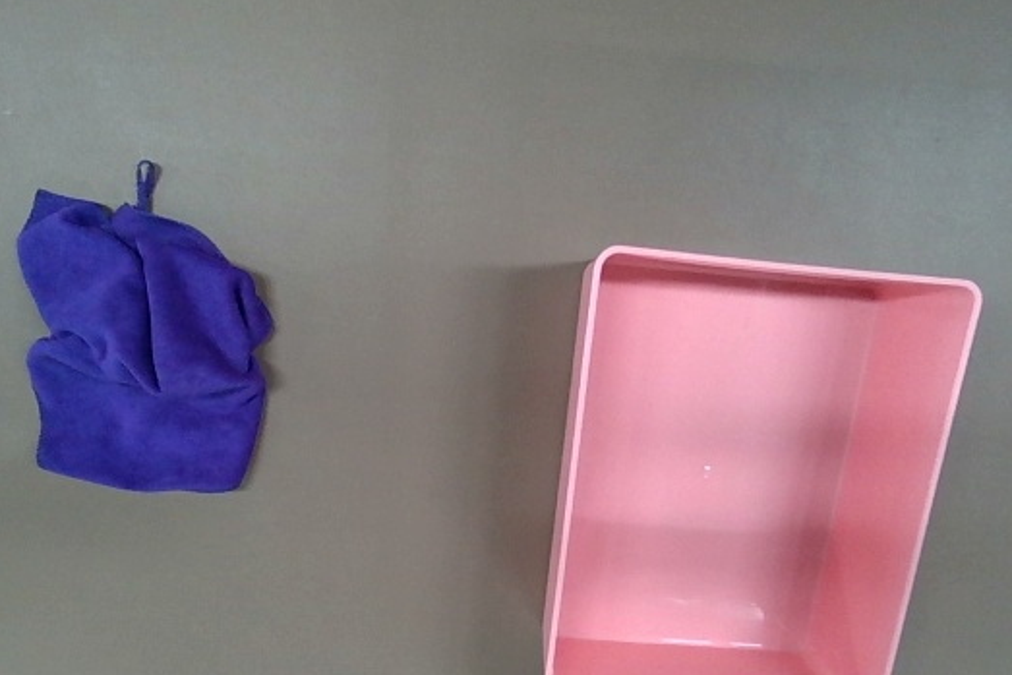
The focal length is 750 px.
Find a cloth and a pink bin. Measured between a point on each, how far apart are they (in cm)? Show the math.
Cloth: at (146, 345), depth ≈ 50.4 cm
Pink bin: at (569, 486), depth ≈ 49.2 cm
Offset in the image plane ≈ 30.0 cm
Depth offset = 50.4 − 49.2 = 1.2 cm
Distance = √(offset in the image plane² + depth offset²) = √(30.0² + 1.2²) = 30.0 cm
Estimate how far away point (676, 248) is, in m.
0.54
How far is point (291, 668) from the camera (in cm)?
61.9
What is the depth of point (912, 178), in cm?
53.4
